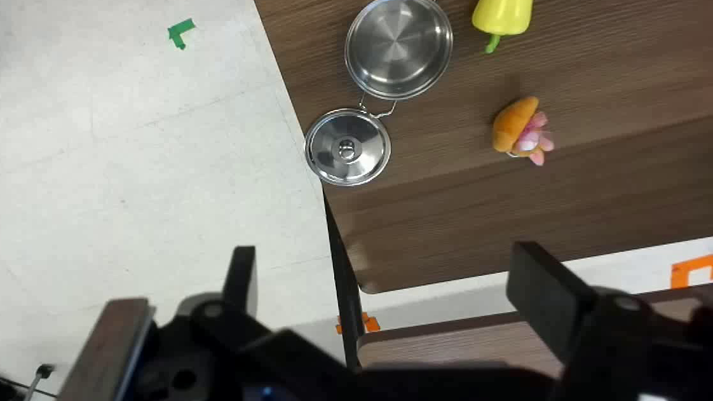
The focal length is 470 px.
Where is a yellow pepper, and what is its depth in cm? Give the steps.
Pixel: (502, 14)
Edges: (475, 10), (529, 19)
Size in pixels = √((529 − 475)² + (19 − 10)²) = 55 px
True size ≈ 5.0 cm
Depth = focal length × true size ÷ size in pixels = 470 × 5.0 ÷ 55 = 42.7 cm
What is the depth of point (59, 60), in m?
1.29
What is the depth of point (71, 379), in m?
0.09
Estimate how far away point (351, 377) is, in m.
0.09
